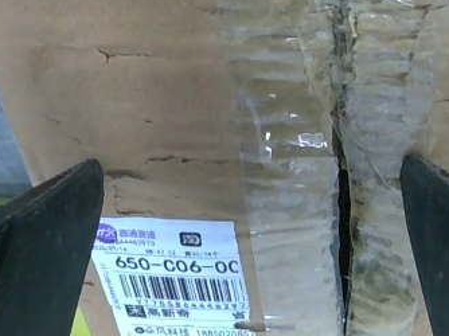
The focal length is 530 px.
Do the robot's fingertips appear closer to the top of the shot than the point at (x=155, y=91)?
No
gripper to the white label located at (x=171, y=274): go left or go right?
Left
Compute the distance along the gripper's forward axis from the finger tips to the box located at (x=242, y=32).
Approx. 1.0 cm
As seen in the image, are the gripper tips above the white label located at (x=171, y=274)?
Yes
